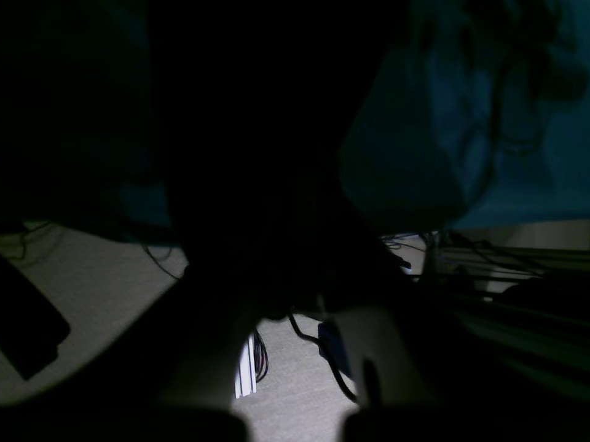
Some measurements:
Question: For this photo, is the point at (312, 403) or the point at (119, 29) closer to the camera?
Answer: point at (119, 29)

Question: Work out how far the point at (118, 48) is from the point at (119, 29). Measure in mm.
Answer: 9

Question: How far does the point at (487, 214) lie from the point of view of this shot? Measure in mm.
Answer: 290

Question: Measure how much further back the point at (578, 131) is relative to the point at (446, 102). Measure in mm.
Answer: 81

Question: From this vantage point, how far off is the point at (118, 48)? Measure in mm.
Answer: 169

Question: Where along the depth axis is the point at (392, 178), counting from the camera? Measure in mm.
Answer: 241

